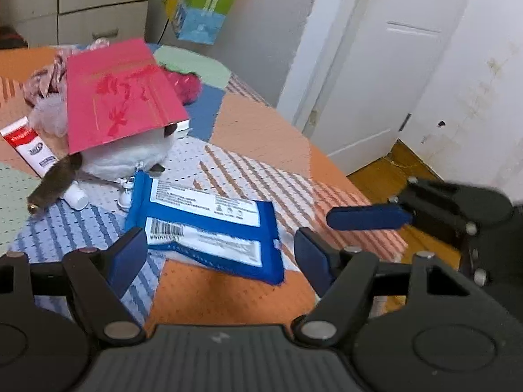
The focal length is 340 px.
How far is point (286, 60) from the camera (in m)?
0.725
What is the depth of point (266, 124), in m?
0.408
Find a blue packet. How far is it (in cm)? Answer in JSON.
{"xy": [210, 228], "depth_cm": 24.5}
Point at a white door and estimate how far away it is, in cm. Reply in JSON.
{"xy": [394, 13], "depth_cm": 74.8}
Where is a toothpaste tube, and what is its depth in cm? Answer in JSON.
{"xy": [28, 147], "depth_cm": 27.6}
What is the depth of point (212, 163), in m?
0.332
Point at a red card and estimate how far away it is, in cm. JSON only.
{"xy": [120, 98], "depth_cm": 25.8}
